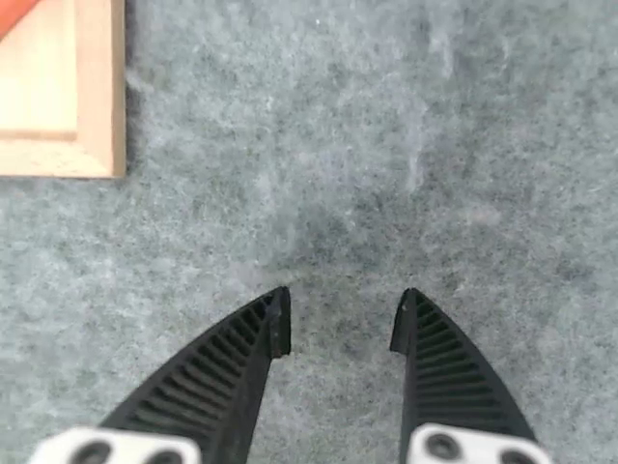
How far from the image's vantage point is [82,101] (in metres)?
0.118

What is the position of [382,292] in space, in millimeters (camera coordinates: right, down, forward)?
(20, 19, 135)

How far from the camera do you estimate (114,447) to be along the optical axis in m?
0.071

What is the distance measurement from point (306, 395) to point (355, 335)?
2.4 cm

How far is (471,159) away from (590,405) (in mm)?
89

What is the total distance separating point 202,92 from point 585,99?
116mm

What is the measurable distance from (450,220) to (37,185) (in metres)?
0.124

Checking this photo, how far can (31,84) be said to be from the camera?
0.123 metres

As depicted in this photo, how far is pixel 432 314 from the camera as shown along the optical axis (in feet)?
0.374

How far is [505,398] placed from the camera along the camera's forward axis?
0.087 m

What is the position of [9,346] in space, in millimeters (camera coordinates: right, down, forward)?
(-93, 34, 131)

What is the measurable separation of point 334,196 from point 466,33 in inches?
2.45

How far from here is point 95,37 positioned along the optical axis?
117 millimetres

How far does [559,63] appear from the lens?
0.133 metres

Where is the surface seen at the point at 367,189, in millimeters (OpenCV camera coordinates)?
(14, -13, 132)

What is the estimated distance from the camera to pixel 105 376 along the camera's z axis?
0.133m

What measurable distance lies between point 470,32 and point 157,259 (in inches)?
4.55

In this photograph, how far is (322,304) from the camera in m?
0.134
